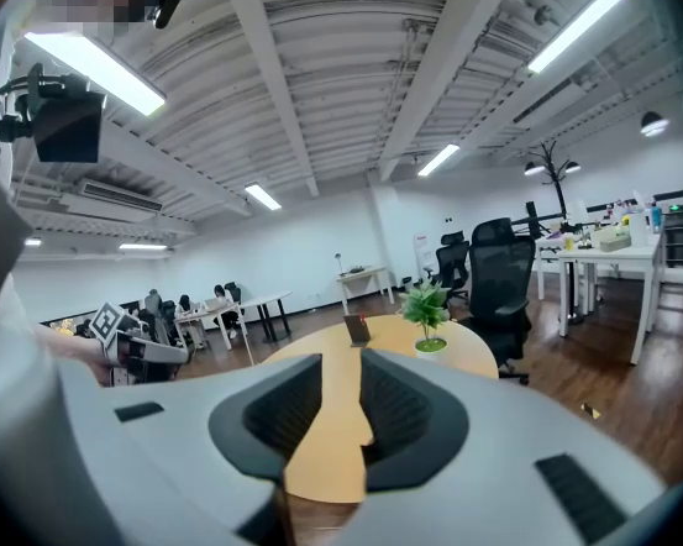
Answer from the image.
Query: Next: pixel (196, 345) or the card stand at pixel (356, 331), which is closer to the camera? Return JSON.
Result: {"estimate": "card stand at pixel (356, 331)"}
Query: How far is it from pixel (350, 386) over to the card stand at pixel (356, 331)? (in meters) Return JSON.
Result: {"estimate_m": 0.3}
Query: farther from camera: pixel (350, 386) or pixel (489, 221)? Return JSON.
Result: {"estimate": "pixel (489, 221)"}
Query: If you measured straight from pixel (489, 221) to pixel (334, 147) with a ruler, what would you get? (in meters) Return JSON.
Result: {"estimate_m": 2.8}
